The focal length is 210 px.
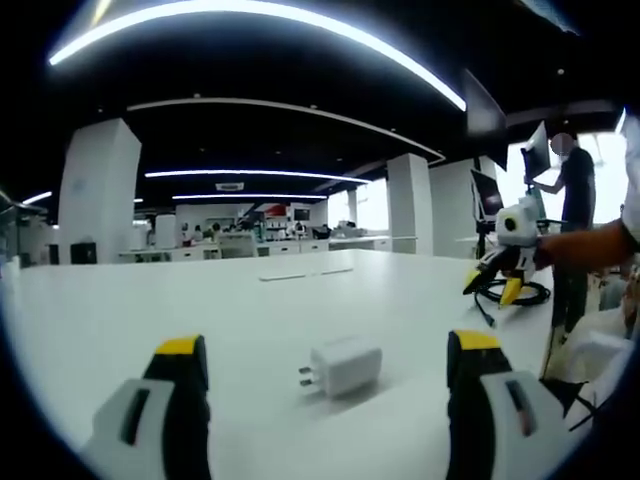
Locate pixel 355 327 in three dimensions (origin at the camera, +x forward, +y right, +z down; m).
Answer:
(0.260, 0.041, 0.117)

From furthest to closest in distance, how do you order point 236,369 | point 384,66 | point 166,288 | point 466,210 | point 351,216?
1. point 351,216
2. point 466,210
3. point 384,66
4. point 166,288
5. point 236,369

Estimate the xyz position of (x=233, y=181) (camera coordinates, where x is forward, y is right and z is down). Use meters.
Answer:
(5.429, -2.575, -1.636)

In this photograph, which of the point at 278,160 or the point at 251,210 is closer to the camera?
the point at 278,160

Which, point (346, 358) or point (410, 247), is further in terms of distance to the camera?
point (410, 247)

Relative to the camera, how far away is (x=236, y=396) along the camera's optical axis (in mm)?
121

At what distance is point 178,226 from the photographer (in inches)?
84.90

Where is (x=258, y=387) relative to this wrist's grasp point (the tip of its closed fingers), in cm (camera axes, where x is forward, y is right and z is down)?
(1.3, -5.2, 7.3)

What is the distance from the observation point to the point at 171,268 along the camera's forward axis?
738 mm

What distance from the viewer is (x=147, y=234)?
6.612ft

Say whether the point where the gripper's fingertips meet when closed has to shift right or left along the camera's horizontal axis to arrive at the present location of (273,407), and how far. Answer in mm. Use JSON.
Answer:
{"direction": "left", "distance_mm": 35}

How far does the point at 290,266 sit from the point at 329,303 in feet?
1.529

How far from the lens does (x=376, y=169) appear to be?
5.428 meters

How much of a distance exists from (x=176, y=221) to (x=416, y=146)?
4.769 metres

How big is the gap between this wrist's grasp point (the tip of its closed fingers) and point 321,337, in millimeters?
131

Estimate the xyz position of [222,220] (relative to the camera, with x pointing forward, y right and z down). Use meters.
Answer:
(5.718, -3.017, -0.554)

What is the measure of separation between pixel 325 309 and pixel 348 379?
0.207 m

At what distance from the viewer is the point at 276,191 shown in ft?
19.596

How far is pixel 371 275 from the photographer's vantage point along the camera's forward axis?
584 millimetres

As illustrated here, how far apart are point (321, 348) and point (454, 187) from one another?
5494mm

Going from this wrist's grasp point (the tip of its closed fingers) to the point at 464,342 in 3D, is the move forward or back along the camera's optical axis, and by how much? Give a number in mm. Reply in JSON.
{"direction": "back", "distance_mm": 49}

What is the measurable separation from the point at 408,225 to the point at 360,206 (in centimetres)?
181.3

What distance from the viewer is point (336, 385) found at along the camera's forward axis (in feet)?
0.407

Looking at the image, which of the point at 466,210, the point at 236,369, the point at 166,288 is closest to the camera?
the point at 236,369

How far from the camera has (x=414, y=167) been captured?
4320 mm

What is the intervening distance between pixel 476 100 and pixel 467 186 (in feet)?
14.801

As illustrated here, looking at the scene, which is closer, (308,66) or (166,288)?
(166,288)
